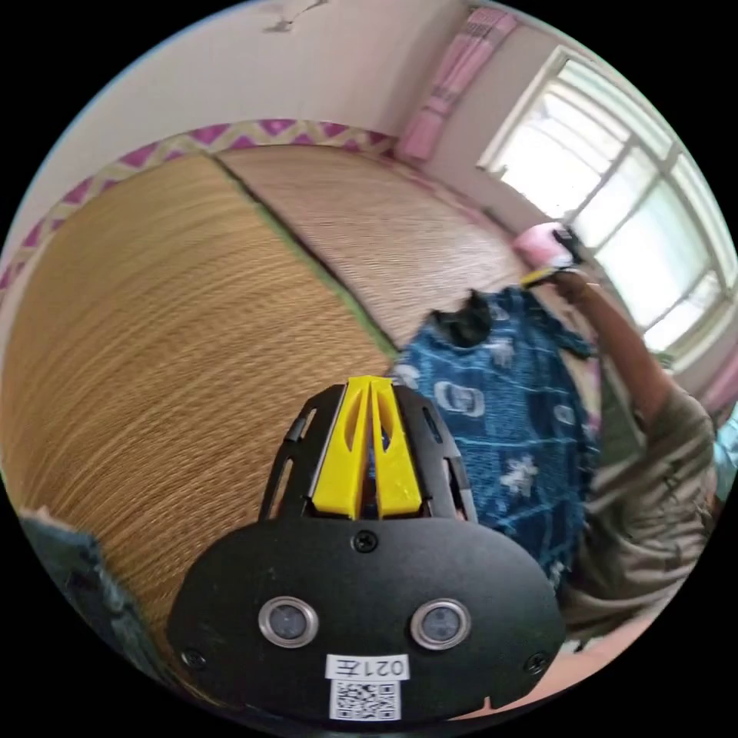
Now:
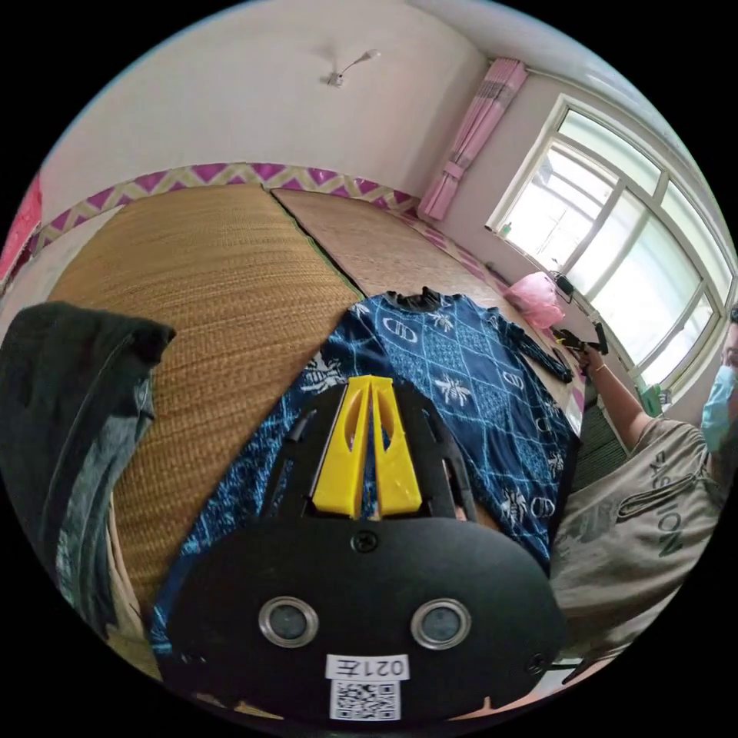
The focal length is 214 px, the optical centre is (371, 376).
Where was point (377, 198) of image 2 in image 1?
[347, 141]
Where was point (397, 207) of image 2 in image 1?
[372, 149]
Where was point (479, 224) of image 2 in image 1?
[470, 163]
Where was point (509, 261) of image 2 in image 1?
[508, 206]
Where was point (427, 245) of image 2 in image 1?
[415, 190]
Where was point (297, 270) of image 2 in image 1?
[225, 273]
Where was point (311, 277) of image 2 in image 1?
[251, 283]
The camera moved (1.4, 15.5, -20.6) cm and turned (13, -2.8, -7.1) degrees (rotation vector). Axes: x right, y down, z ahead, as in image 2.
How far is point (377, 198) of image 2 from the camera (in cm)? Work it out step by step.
Same point in image 1: (347, 141)
Lens distortion: too large to triangulate
Estimated depth: about 171.1 cm
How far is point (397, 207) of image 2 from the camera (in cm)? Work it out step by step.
Same point in image 1: (372, 149)
Lens distortion: too large to triangulate
Estimated depth: about 188.1 cm
